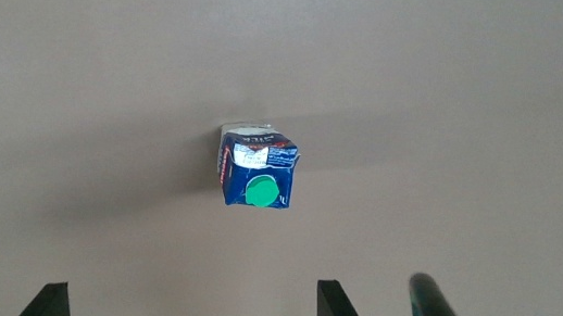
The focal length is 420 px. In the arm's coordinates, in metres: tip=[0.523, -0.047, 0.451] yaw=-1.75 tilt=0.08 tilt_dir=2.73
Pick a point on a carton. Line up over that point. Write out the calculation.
Carton: at (255, 167)
Spot straight below the gripper: (216, 116)
Gap right in the picture ≈ 0.044 m
Gap up in the picture ≈ -0.022 m
Picture right, in the arm's axes = (cos(yaw), sin(yaw)) = (cos(-1.75), sin(-1.75)) = (-0.178, -0.984)
Picture up, in the arm's axes = (-sin(yaw), cos(yaw)) = (0.984, -0.178)
Move = gap right × picture right + gap up × picture up = 0.044 × (-0.178, -0.984) + (-0.022) × (0.984, -0.178) = (-0.029, -0.039) m
Target = tip + move = (0.523, -0.047) + (-0.029, -0.039) = (0.494, -0.086) m
Distance to move = √((-0.029)² + (-0.039)²) = 0.049 m
Lined up to begin with (within 0.02 m)? 0.049 ≥ 0.02, so no
